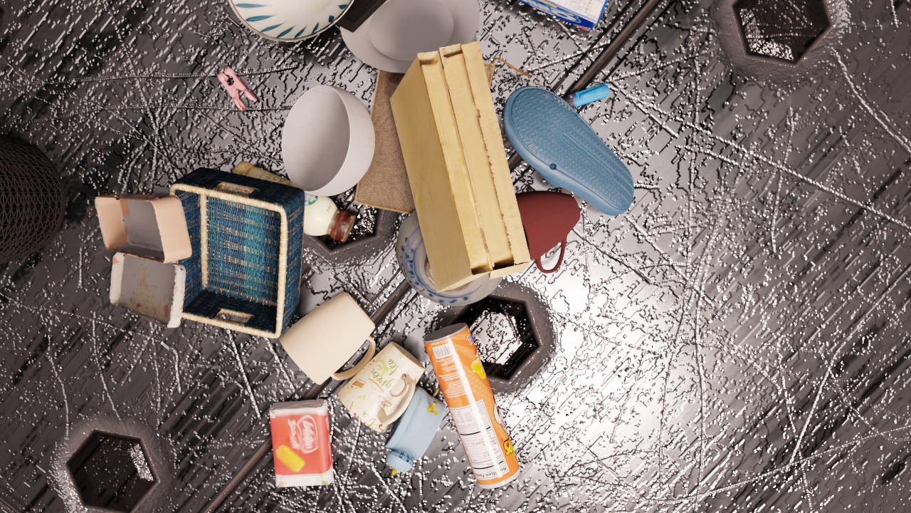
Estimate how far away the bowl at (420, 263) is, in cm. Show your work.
Opposite edges: (401, 225), (490, 293)
Real size across the view ≈ 14.4 cm
Apparent size = √((490 - 401)² + (293 - 225)²) = 112 px
Focal length ≈ 650 px
Depth = focal length × real size / apparent size = 650 × 14.4 / 112 = 83.6 cm
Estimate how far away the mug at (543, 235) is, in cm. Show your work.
Opposite edges: (548, 191), (548, 273)
Real size across the view ≈ 10.6 cm
Apparent size = 273 - 191 = 82 px
Depth = focal length × real size / apparent size = 650 × 10.6 / 82 = 84.0 cm
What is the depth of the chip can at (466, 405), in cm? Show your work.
Opposite edges: (443, 327), (502, 485)
Real size across the view ≈ 22.4 cm
Apparent size = √((502 - 443)² + (485 - 327)²) = 169 px
Depth = focal length × real size / apparent size = 650 × 22.4 / 169 = 86.2 cm
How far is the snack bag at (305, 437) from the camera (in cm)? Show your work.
Opposite edges: (301, 400), (301, 486)
Real size across the view ≈ 11.6 cm
Apparent size = 486 - 400 = 86 px
Depth = focal length × real size / apparent size = 650 × 11.6 / 86 = 87.7 cm
